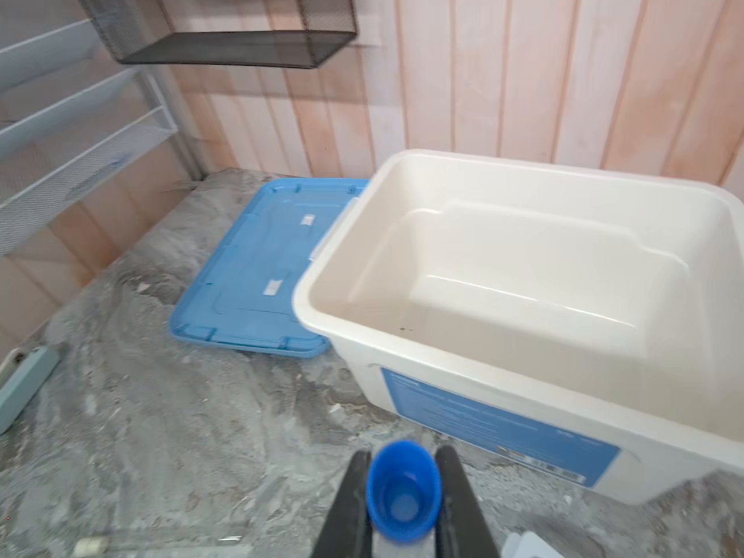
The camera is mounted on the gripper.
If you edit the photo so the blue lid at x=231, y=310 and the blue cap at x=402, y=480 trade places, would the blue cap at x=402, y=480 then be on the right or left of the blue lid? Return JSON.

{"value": "left"}

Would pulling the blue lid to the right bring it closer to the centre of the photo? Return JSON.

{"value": "yes"}

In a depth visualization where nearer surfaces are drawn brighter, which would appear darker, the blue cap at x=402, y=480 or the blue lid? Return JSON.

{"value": "the blue lid"}

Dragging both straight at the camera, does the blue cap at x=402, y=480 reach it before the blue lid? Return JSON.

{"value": "yes"}

